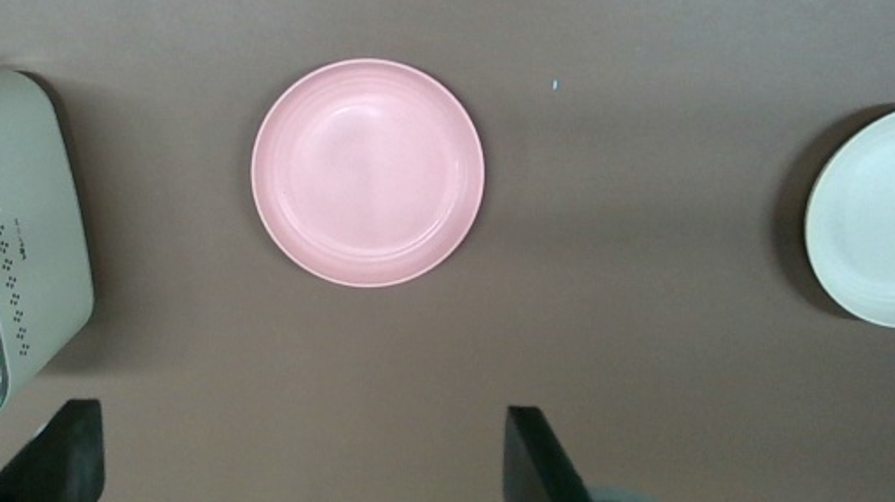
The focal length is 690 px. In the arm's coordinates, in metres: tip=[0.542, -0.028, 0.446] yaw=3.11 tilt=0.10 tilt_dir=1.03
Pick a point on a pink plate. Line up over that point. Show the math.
Pink plate: pixel (367, 171)
Spot straight below the gripper: (359, 169)
Error right in the picture ≈ 0.007 m
Error up in the picture ≈ -0.002 m
Picture right, in the arm's axes = (cos(yaw), sin(yaw)) = (cos(3.11), sin(3.11)) = (-1.000, 0.032)
Picture up, in the arm's axes = (-sin(yaw), cos(yaw)) = (-0.032, -1.000)
Move = error right * picture right + error up * picture up = 0.007 * (-1.000, 0.032) + (-0.002) * (-0.032, -1.000) = (-0.007, 0.002) m
New position = tip + move = (0.542, -0.028) + (-0.007, 0.002) = (0.535, -0.026) m
Distance to move = sqrt((-0.007)^2 + 0.002^2) = 0.007 m
Lined up already (within 0.02 m)? 0.007 < 0.02, so yes
